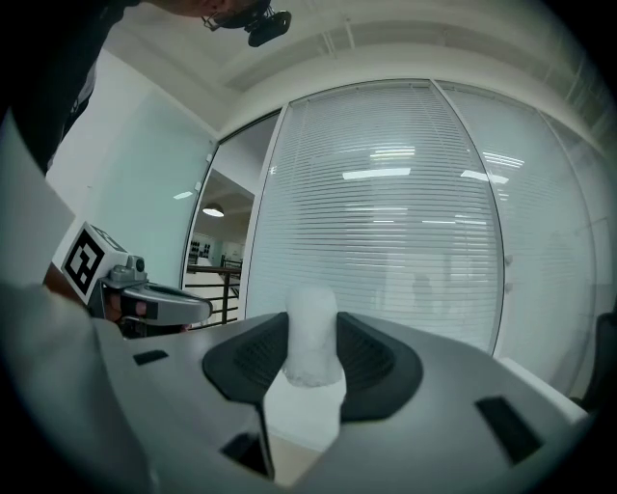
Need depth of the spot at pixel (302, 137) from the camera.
75.2 cm.

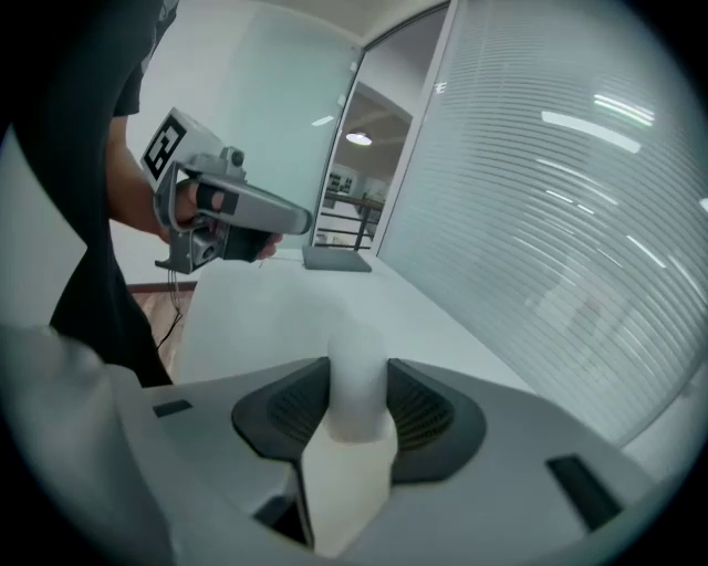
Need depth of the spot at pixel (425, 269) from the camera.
54.8 cm.

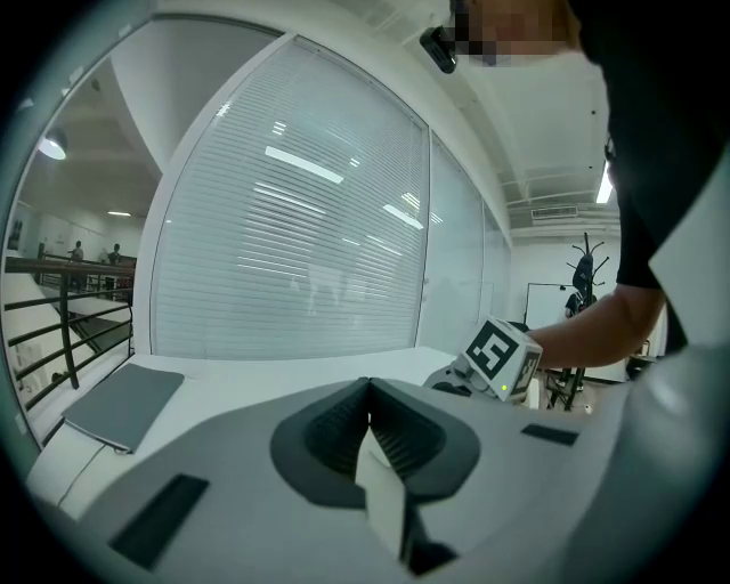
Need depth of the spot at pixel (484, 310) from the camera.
167.3 cm.

